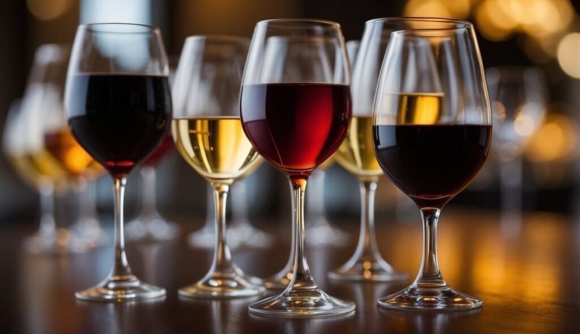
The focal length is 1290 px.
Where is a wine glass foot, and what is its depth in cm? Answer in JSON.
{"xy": [301, 304], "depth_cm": 85.8}
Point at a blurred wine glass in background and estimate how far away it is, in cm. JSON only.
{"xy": [514, 130], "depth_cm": 161.0}
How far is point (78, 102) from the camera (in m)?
0.987
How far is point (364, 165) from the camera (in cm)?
110.2
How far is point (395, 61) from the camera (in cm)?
89.1
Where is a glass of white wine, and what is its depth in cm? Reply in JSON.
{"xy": [215, 145], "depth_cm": 98.9}
